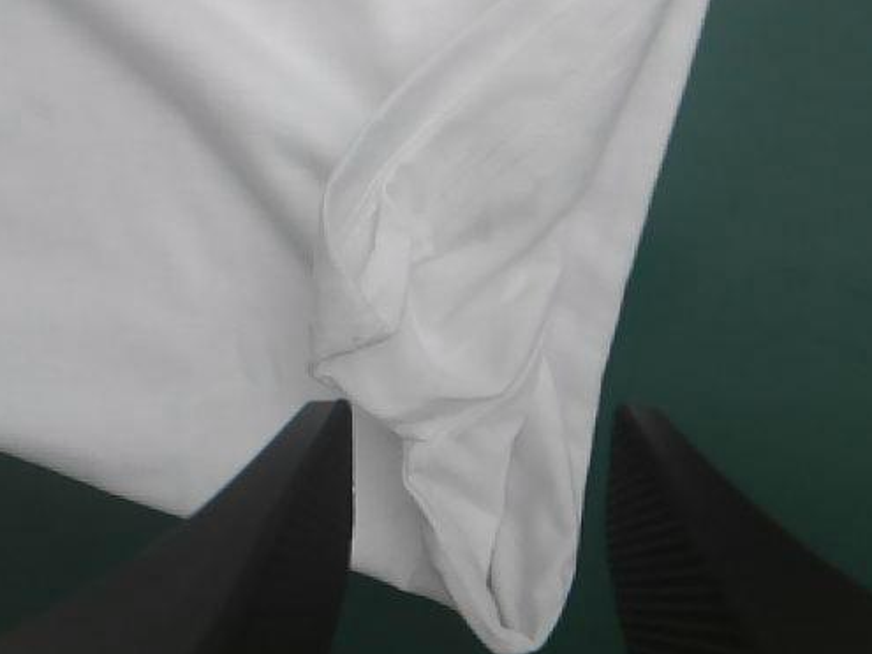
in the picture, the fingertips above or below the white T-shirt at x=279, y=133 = below
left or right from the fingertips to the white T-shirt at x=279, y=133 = left
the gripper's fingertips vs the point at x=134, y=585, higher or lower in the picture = higher
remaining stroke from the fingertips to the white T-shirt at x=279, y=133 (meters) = 0.145
